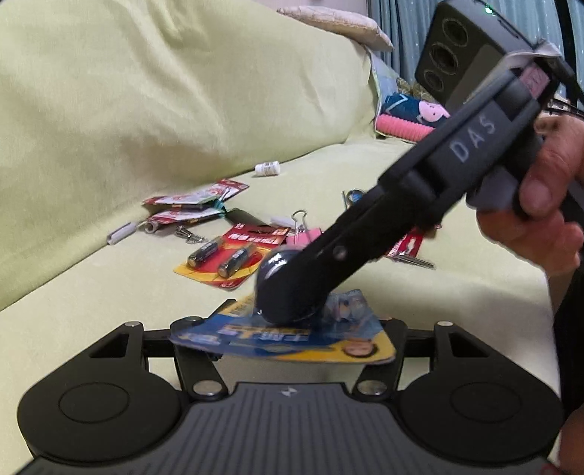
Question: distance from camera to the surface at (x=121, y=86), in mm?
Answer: approximately 309 mm

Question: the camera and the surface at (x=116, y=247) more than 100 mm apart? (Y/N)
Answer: Y

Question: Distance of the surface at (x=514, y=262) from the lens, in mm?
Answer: approximately 268 mm

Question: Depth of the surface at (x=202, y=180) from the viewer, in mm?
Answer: approximately 528 mm

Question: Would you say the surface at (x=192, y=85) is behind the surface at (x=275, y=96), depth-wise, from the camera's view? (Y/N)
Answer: N

